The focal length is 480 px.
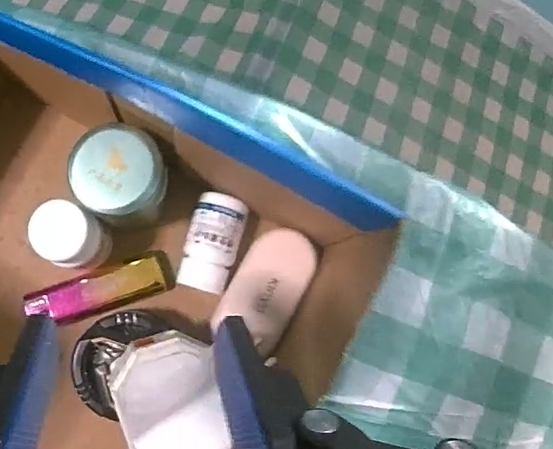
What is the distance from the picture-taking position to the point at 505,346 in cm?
28.3

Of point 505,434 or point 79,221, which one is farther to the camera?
point 505,434

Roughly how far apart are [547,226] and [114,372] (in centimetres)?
69.2

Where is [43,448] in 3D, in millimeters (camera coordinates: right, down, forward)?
(-125, 132, 229)

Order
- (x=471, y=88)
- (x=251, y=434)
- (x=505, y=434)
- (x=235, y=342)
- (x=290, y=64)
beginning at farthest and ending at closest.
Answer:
(x=471, y=88)
(x=290, y=64)
(x=505, y=434)
(x=235, y=342)
(x=251, y=434)

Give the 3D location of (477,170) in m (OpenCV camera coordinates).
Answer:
(0.306, -0.076, 0.674)

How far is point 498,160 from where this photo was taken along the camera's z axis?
2.237 ft

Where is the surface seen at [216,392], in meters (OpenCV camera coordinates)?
(-0.019, 0.060, 0.163)

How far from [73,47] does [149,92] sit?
0.111 feet

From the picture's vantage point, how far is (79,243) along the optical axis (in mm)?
195

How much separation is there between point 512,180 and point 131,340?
2.131ft

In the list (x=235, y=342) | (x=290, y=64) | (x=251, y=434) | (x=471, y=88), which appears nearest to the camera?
(x=251, y=434)

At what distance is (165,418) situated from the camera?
159 mm

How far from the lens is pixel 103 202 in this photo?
19.4 cm

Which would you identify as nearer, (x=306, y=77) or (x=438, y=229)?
(x=438, y=229)

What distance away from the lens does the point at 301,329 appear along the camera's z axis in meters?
0.215

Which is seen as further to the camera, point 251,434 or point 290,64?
point 290,64

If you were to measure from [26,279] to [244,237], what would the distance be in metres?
0.125

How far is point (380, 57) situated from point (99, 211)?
1.894ft

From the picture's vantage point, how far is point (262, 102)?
10.92 inches

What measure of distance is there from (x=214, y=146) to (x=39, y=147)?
0.136 meters

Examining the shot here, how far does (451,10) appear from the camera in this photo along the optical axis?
68.9 centimetres

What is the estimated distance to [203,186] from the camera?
9.93 inches
